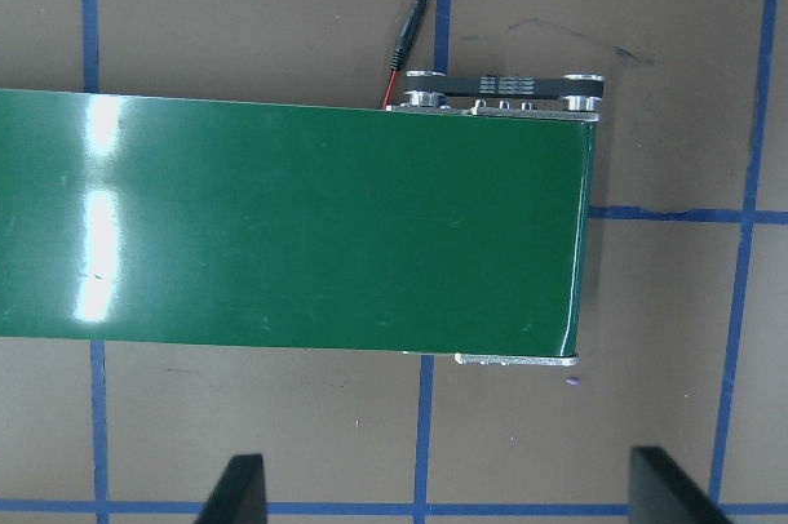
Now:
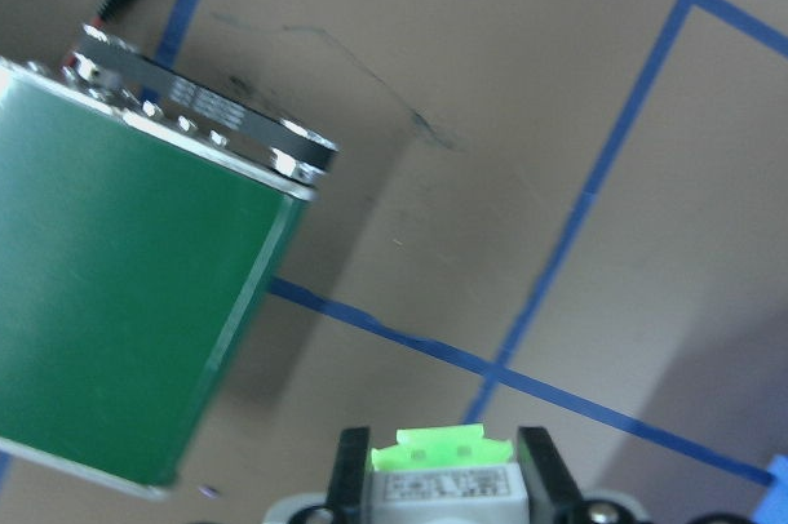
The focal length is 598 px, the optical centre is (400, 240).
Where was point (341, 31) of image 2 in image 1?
[548, 13]
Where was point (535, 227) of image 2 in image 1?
[736, 94]
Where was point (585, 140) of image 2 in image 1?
[749, 15]
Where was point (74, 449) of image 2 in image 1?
[507, 347]
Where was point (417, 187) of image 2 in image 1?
[640, 100]
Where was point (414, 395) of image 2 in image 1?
[693, 257]
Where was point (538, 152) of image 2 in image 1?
[717, 39]
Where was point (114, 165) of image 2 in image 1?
[474, 145]
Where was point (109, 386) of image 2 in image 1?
[515, 295]
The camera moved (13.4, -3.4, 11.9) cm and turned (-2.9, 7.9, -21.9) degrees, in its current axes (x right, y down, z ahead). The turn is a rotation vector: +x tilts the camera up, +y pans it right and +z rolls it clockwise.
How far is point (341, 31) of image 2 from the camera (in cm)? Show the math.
Match in image 1: (548, 13)
Lens distortion: small
With the camera's turn undone = (548, 13) rotated by (2.9, -7.9, 21.9) degrees = (544, 42)
Shift in x = 544 - 341 = 203 px
Pixels from centre = 544 - 400 = 144 px
Depth = (focal length * move right - pixels from centre * move ahead) / shift = (598 * 13.4 - 144 * 11.9) / 203 = (8013.2 - 1713.6) / 203 = 6299.6 / 203 = 31.0 cm
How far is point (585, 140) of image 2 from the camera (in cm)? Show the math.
Match in image 1: (749, 15)
Lens distortion: small
With the camera's turn undone = (749, 15) rotated by (2.9, -7.9, 21.9) degrees = (711, 123)
Shift in x = 711 - 585 = 126 px
Pixels from centre = 711 - 400 = 311 px
Depth = (focal length * move right - pixels from centre * move ahead) / shift = (598 * 13.4 - 311 * 11.9) / 126 = (8013.2 - 3700.9) / 126 = 4312.3 / 126 = 34.2 cm
